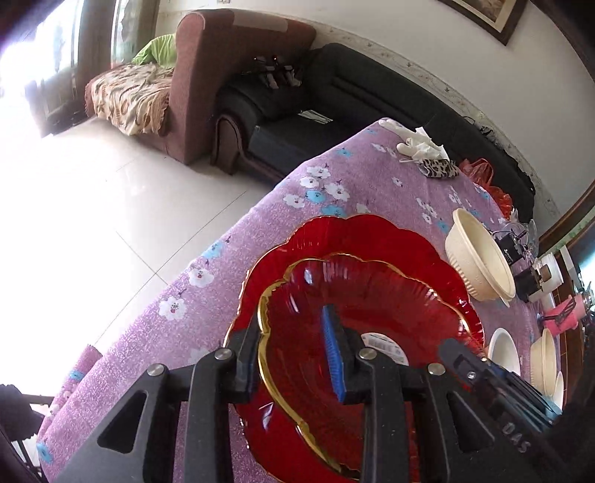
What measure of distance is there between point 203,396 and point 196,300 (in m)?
0.094

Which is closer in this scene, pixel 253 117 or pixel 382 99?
pixel 253 117

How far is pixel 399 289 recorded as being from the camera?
0.163m

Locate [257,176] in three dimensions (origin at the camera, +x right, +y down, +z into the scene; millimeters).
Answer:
(-228, -423, 1247)

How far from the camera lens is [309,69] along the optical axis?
1091mm

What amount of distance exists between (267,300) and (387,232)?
0.115 m

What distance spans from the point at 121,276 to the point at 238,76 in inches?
44.08

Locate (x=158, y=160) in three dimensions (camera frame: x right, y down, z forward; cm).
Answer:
(-88.5, -57.7, 118.2)

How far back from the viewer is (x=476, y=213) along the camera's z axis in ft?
1.281

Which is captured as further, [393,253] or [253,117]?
[253,117]

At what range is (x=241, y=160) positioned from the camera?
1.195 meters

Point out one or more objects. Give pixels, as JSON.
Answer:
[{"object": "floor", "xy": [74, 222]}]

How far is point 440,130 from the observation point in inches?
39.64

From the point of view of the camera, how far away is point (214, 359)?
74mm

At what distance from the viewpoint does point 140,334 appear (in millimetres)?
115

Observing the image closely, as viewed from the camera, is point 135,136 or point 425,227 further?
point 135,136

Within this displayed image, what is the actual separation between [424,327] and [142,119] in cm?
155.9

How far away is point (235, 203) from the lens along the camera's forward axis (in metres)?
1.178
